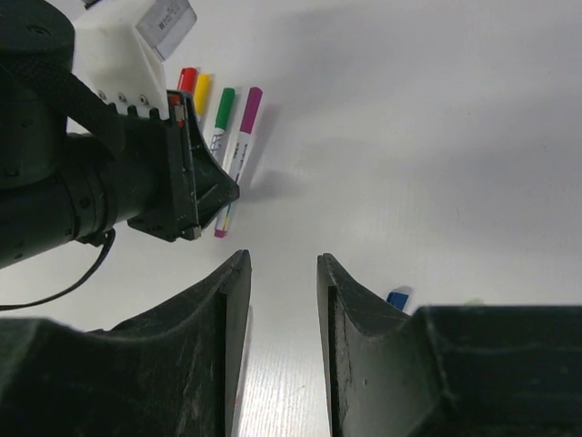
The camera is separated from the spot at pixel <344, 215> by 30.8 cm.
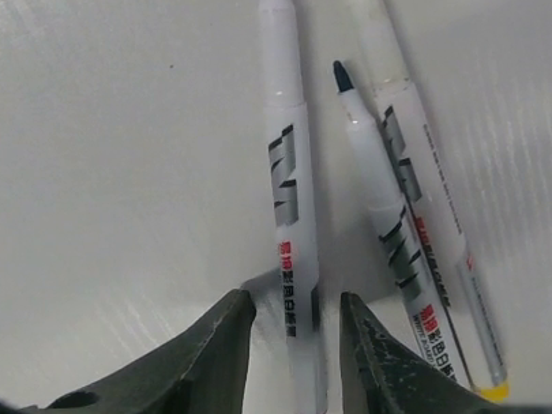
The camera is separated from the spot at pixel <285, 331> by 15.4 cm.
